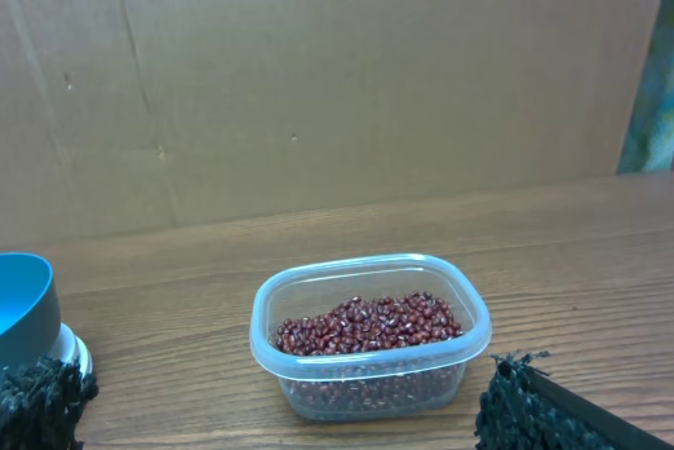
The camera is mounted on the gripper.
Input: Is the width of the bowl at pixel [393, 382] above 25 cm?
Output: No.
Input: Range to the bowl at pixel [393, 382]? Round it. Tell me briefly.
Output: The bowl at pixel [393, 382] is at a depth of 26 cm.
